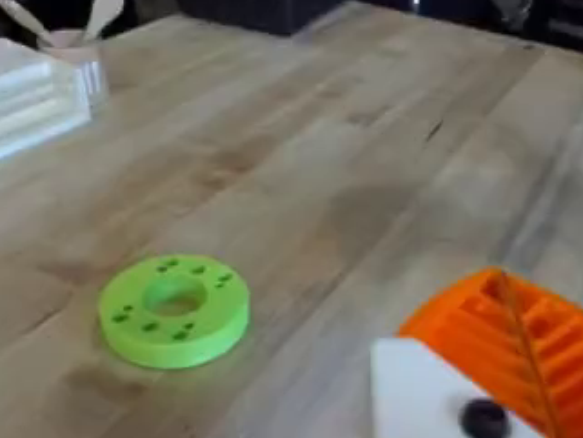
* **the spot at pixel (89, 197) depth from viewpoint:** 539mm
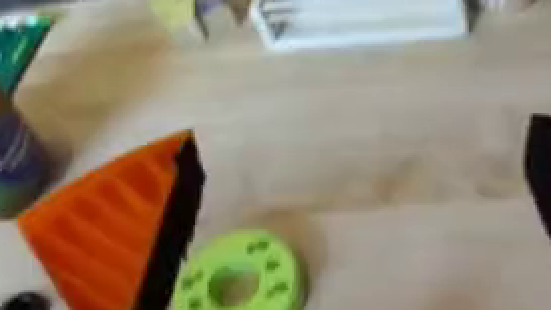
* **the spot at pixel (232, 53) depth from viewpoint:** 696mm
